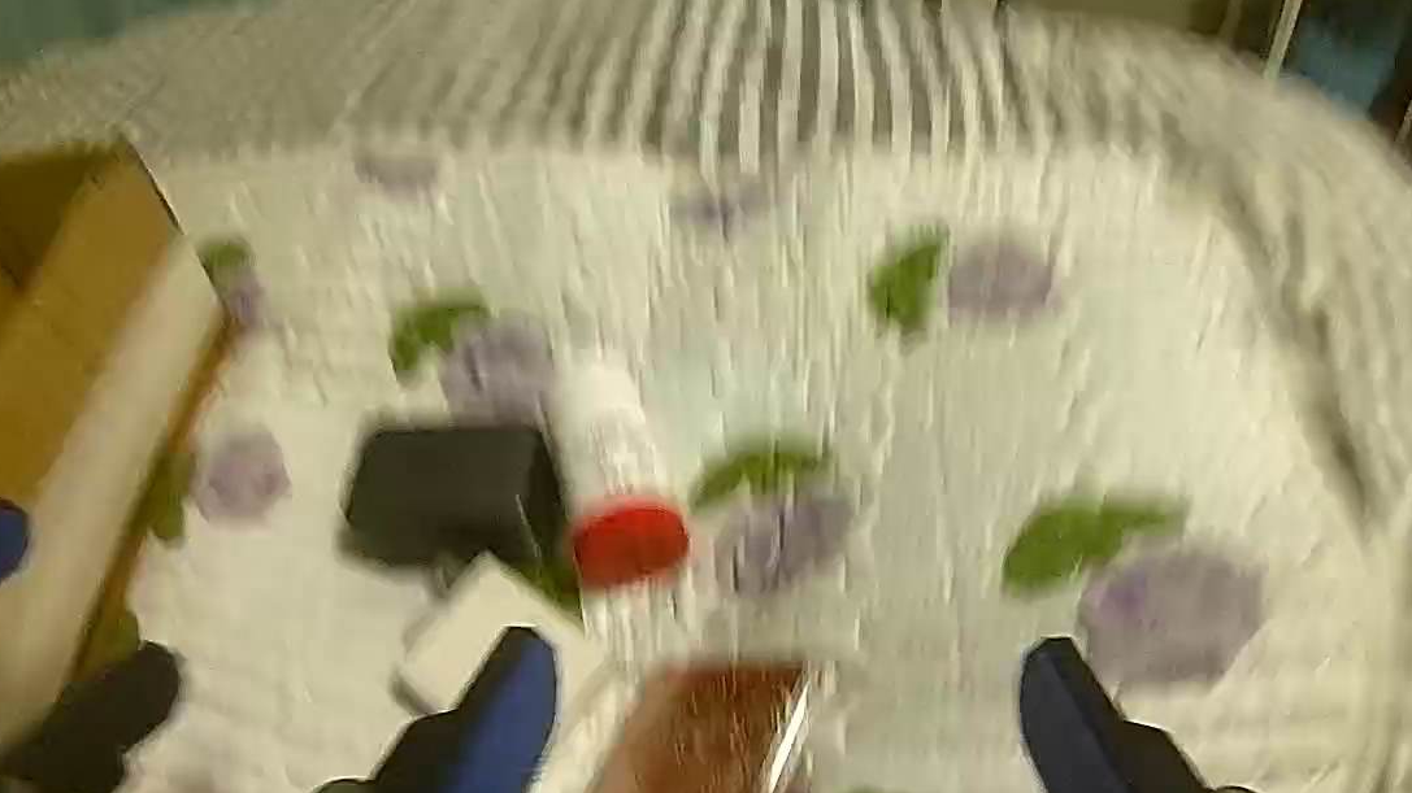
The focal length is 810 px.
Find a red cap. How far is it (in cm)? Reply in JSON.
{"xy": [629, 541], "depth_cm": 24.0}
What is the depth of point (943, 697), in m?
0.18
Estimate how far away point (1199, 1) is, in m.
1.60
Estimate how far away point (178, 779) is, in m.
0.19
